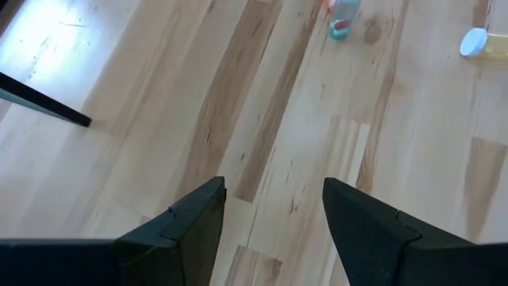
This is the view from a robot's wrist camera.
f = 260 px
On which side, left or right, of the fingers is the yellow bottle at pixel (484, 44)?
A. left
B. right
B
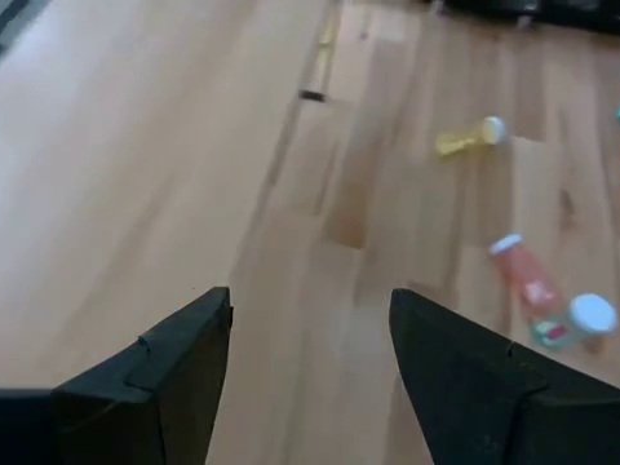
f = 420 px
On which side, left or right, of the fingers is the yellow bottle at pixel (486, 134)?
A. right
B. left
A
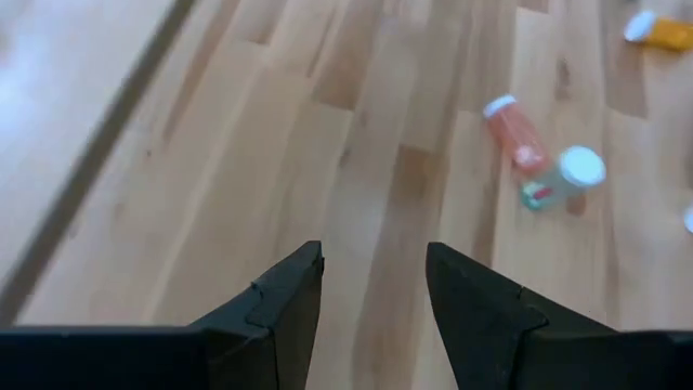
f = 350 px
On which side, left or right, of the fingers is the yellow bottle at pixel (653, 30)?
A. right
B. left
A
